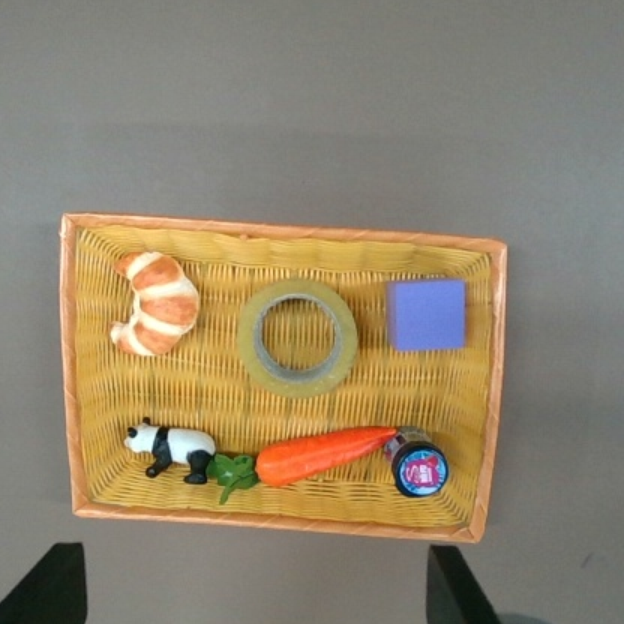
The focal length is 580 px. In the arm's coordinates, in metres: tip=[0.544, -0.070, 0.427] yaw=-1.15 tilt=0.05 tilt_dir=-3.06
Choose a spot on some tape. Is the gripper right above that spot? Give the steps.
Tape: at (290, 383)
Going straight down, the gripper lands at: (289, 365)
Gap right in the image: about 0.002 m
Gap up in the image: about -0.011 m
Image right, in the arm's axes = (cos(yaw), sin(yaw)) = (cos(-1.15), sin(-1.15)) = (0.408, -0.913)
Image up, in the arm's axes = (-sin(yaw), cos(yaw)) = (0.913, 0.408)
Move = gap right * image right + gap up * image up = 0.002 * (0.408, -0.913) + (-0.011) * (0.913, 0.408) = (-0.009, -0.006) m
New position = tip + move = (0.544, -0.070) + (-0.009, -0.006) = (0.535, -0.076) m
Length of the move = sqrt((-0.009)^2 + (-0.006)^2) = 0.011 m
Lined up (within 0.02 m)? 0.011 < 0.02, so yes
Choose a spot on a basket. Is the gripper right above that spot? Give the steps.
Basket: at (195, 387)
Going straight down, the gripper lands at: (289, 365)
Gap right in the image: about -0.096 m
Gap up in the image: about -0.022 m
Image right, in the arm's axes = (cos(yaw), sin(yaw)) = (cos(-1.15), sin(-1.15)) = (0.408, -0.913)
Image up, in the arm's axes = (-sin(yaw), cos(yaw)) = (0.913, 0.408)
Move = gap right * image right + gap up * image up = -0.096 * (0.408, -0.913) + (-0.022) * (0.913, 0.408) = (-0.059, 0.079) m
New position = tip + move = (0.544, -0.070) + (-0.059, 0.079) = (0.485, 0.009) m
Length of the move = sqrt((-0.059)^2 + 0.079^2) = 0.099 m
Lined up (within 0.02 m)? 0.099 >= 0.02, so no
